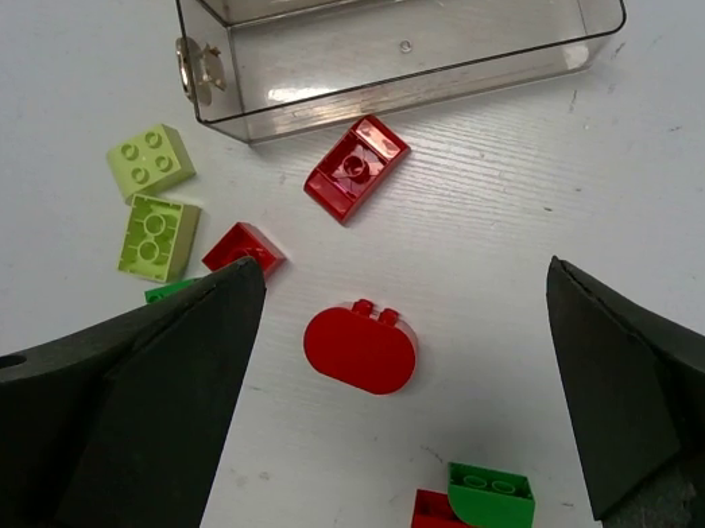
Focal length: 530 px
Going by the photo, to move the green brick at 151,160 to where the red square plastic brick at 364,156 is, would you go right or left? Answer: right
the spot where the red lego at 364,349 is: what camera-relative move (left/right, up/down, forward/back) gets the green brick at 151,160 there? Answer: right by 13.1 centimetres, down by 10.6 centimetres, back by 2.5 centimetres
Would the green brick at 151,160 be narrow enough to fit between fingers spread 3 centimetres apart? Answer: nope
